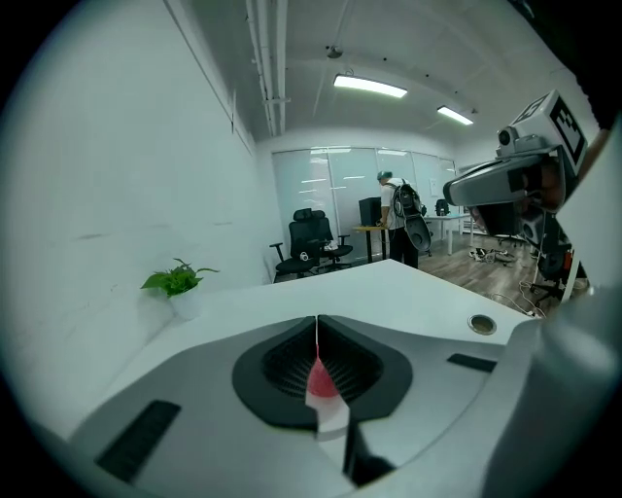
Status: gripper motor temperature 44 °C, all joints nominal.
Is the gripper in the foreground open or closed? The gripper appears closed, as the tips of its black fingers meet.
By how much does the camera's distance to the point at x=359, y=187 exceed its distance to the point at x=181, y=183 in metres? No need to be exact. Close to 2.3 meters.
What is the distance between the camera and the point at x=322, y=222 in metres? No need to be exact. I'd say 2.7 meters.
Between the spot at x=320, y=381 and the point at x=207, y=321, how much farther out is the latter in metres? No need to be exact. Depth difference is 0.2 meters.
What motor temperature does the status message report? 44 °C
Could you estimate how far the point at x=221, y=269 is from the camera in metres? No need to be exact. Looks like 0.8 meters.
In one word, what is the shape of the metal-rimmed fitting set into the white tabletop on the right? Round
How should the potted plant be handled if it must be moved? It should be grasped gently by its white pot and kept upright, so that the leaves are not damaged.
